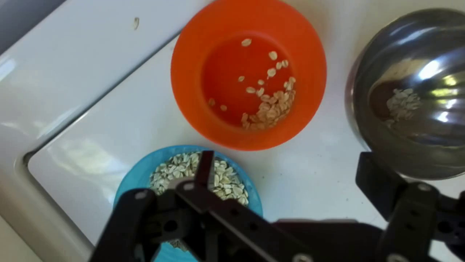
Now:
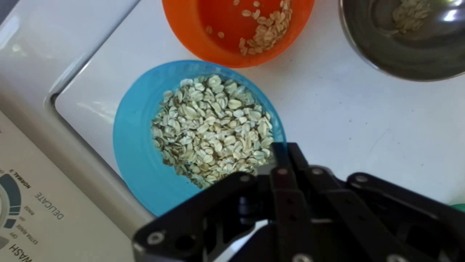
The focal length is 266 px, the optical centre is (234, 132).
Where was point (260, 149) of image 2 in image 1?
hidden
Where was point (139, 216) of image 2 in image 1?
out of view
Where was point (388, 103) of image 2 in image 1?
hidden
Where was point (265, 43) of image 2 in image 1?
[267, 120]
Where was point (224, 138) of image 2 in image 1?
hidden
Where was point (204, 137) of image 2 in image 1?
hidden
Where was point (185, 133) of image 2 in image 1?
hidden
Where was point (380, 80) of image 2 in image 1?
hidden
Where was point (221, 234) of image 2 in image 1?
on the gripper
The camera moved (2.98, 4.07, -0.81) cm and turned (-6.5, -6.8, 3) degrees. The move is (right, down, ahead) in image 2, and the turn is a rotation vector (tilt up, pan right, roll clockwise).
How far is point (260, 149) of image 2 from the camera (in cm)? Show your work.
Same point in image 1: hidden, so can't triangulate
Estimated depth ≈ 19.0 cm
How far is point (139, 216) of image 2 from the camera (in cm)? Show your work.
Same point in image 1: out of view, so can't triangulate
Estimated depth ≈ 30.7 cm
